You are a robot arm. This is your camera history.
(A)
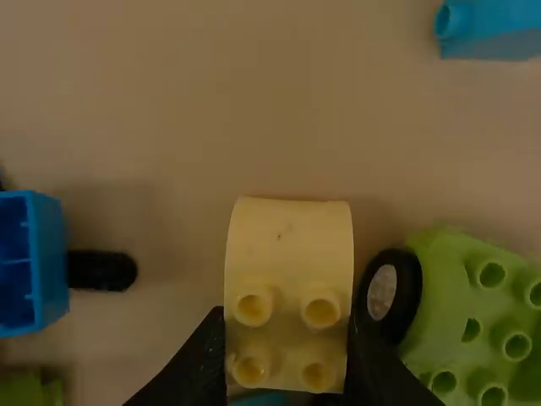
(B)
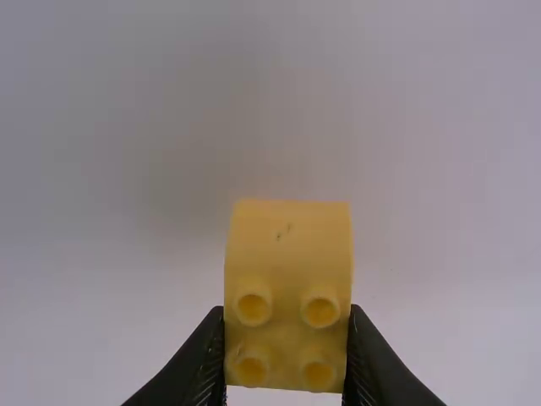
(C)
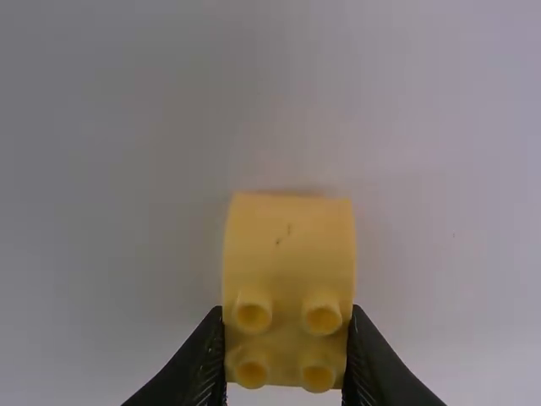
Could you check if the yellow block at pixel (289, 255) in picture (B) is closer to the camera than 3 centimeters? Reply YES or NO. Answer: NO
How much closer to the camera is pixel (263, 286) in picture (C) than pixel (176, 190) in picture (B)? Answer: 3.9 centimeters
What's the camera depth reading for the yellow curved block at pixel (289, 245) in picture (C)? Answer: 8.2 centimeters
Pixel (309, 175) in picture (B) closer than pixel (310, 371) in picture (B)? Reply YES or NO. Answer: NO
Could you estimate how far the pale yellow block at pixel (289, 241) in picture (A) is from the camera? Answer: 8.3 centimeters
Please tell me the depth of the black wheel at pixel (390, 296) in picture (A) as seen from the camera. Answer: 8.9 centimeters
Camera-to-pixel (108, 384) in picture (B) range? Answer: 14.3 centimeters
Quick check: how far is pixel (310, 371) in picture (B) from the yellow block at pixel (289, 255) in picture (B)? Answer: 3.1 centimeters
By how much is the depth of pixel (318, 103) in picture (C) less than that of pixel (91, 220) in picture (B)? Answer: 2.8 centimeters
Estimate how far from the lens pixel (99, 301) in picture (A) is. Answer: 10.4 centimeters
